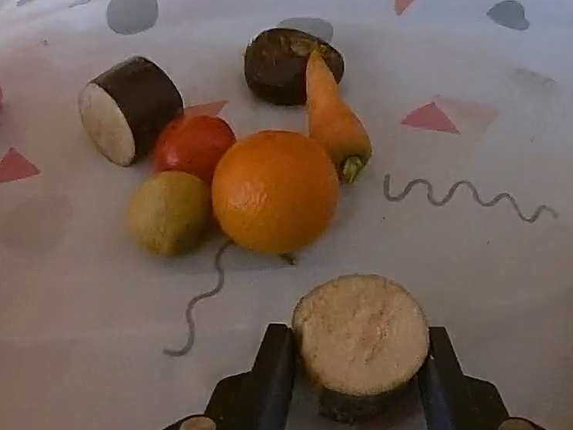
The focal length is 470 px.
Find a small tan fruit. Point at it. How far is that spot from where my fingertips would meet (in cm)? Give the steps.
Where the fingertips would meet: pixel (353, 336), depth ≈ 13.1 cm
Small tan fruit: pixel (171, 208), depth ≈ 13.4 cm
Forward = object depth - fingertip depth = 13.4 - 13.1 = 0.3 cm
Right of the fingertips ≈ -5.4 cm
Down from the fingertips ≈ -3.6 cm
Total distance = √(forward² + right² + down²) = √(0.3² + (-5.4)² + (-3.6)²) = 6.5 cm
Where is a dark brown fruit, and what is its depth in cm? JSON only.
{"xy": [274, 61], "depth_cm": 19.4}
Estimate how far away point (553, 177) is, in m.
0.19
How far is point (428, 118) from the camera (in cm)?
20.7
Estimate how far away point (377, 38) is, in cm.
24.6
